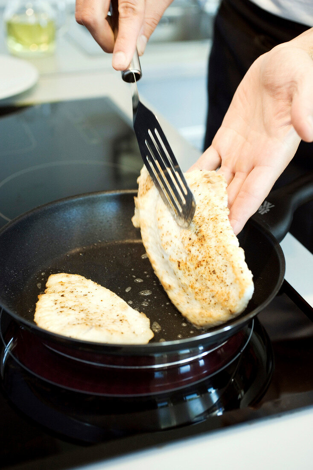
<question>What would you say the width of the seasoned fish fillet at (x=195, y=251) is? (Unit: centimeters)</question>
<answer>8.2 cm</answer>
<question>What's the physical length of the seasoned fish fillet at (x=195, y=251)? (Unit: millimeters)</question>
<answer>163 mm</answer>
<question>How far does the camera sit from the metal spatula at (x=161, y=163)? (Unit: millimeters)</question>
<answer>643 mm</answer>
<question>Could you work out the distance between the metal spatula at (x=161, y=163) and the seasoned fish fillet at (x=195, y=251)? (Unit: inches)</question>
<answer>3.8 in</answer>
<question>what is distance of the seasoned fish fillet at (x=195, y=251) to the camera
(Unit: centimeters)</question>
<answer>61.3 cm</answer>
